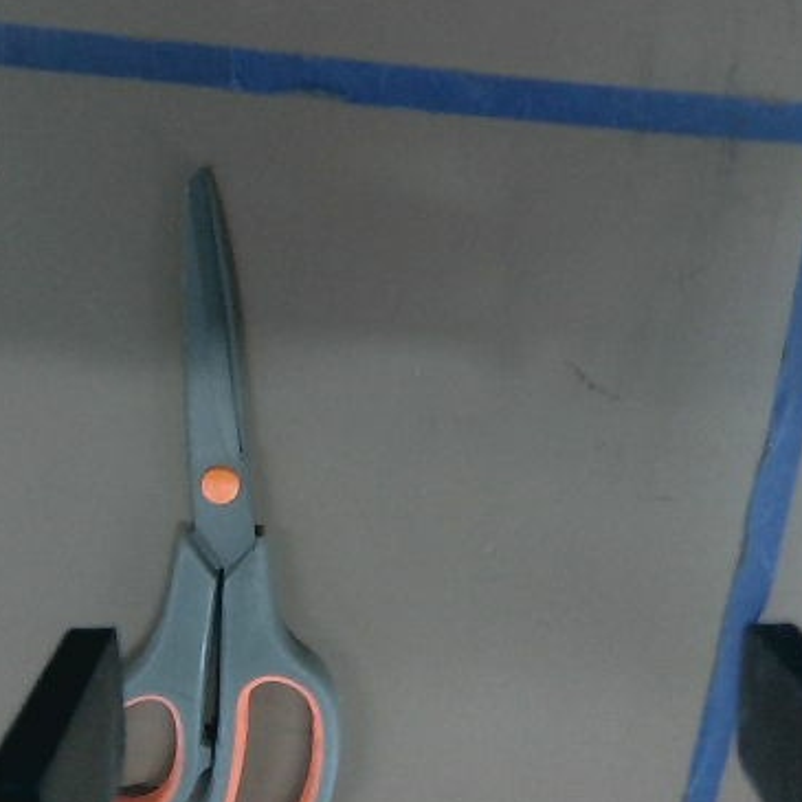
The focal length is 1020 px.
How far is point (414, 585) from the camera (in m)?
0.276
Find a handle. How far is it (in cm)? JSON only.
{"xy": [262, 655], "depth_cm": 27.3}
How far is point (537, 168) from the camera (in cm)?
24.6
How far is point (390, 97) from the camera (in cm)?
24.3
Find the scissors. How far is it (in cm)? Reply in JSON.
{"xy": [218, 644], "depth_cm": 27.9}
